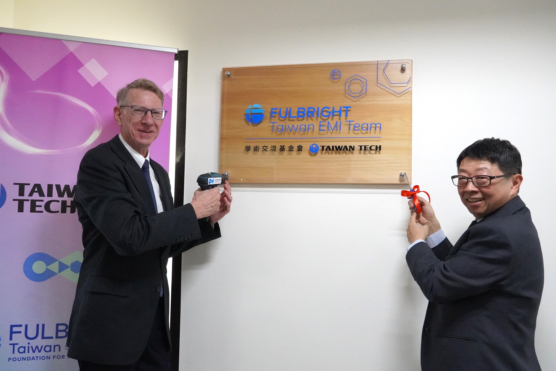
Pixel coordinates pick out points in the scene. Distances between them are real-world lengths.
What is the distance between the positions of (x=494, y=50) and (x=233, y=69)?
1.39 metres

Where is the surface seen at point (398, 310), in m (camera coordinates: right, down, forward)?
(0.63, 0.65, 1.90)

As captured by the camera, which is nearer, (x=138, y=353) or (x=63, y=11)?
(x=138, y=353)

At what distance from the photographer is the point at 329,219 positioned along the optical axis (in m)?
1.96

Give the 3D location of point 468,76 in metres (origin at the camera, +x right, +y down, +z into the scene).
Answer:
(0.99, -0.57, 1.91)

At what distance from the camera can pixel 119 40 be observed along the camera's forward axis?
2167 millimetres

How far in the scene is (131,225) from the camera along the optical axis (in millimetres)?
1360

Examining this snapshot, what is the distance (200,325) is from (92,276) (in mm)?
782

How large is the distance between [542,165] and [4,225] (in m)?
2.76

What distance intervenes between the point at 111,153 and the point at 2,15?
1.48 meters

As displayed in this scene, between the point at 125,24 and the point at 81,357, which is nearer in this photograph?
the point at 81,357

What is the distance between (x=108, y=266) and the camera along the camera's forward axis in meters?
1.45

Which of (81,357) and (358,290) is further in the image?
(358,290)

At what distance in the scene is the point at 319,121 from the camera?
6.50 feet

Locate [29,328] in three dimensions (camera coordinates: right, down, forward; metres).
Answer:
(-1.27, 0.73, 1.85)

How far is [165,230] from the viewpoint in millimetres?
1416

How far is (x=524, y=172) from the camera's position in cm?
186

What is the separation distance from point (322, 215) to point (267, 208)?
31cm

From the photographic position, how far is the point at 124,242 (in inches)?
52.9

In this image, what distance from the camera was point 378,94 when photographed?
194 cm

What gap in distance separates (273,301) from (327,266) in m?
0.35
